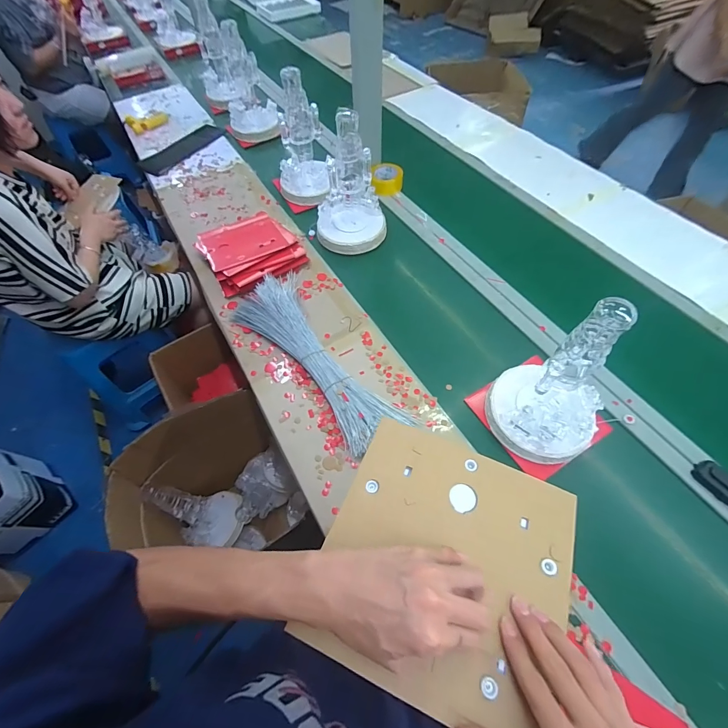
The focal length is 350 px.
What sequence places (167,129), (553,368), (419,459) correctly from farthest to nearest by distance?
(167,129) > (553,368) > (419,459)

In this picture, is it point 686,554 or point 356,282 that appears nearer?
point 686,554

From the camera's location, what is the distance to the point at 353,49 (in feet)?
3.148

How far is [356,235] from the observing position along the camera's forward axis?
107.2 centimetres

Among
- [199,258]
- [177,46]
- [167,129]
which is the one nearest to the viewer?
[199,258]

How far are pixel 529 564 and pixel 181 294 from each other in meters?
1.310

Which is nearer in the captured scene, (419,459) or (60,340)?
(419,459)

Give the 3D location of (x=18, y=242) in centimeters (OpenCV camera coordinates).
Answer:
(-81.6, -28.9, 82.2)

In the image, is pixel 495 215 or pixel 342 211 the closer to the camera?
pixel 342 211

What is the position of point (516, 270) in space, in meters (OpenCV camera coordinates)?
(0.535, -0.330, 1.223)

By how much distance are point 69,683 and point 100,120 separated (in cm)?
285.9

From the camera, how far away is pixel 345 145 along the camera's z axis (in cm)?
88.3

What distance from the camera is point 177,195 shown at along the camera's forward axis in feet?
3.986

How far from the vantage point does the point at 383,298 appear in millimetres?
1179

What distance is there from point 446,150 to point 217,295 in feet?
3.338

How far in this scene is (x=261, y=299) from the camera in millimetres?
916

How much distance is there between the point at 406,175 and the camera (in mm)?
1384

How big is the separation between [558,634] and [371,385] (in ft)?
1.865

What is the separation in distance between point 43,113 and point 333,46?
163.4cm

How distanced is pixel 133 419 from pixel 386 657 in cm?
160.1

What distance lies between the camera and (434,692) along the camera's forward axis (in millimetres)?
277

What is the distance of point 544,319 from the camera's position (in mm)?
894

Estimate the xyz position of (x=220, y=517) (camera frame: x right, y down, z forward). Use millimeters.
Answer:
(-506, 539, 1232)
